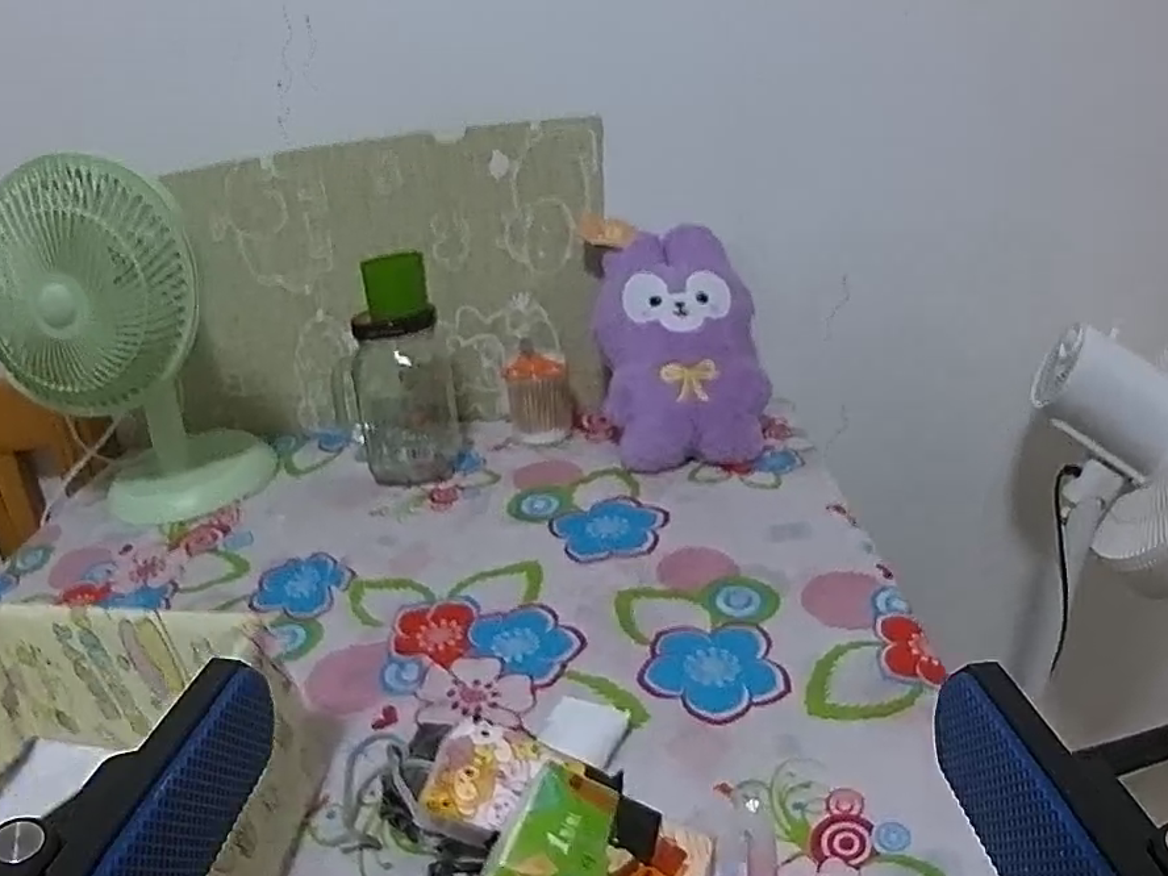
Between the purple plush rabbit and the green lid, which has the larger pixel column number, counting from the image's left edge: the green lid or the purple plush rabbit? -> the purple plush rabbit
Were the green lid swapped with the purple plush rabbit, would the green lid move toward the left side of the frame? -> no
